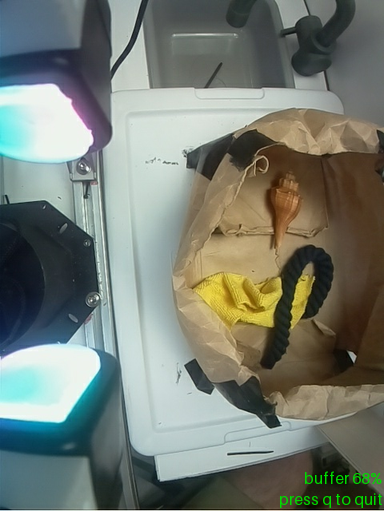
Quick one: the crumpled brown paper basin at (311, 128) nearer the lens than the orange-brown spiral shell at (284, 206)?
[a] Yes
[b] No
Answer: a
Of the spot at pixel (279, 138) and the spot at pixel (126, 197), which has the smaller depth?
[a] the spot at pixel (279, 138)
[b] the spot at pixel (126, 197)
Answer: a
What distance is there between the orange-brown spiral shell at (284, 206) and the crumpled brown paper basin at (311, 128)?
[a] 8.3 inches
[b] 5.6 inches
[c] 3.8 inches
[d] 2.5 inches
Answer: c
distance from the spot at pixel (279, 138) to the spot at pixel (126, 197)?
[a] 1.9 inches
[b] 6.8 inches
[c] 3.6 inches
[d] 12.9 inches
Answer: b
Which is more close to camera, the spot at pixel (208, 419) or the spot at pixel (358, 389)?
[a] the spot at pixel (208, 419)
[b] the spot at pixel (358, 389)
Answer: b
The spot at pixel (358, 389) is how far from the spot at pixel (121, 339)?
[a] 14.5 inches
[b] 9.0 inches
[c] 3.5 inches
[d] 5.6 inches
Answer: b
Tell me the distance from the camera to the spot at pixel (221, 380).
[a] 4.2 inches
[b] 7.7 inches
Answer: b
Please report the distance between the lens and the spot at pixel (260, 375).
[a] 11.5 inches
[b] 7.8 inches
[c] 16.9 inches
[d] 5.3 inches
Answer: a
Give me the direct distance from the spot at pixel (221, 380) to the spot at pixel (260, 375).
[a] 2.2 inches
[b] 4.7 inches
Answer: b
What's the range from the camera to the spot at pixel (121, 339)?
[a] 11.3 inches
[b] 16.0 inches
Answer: a
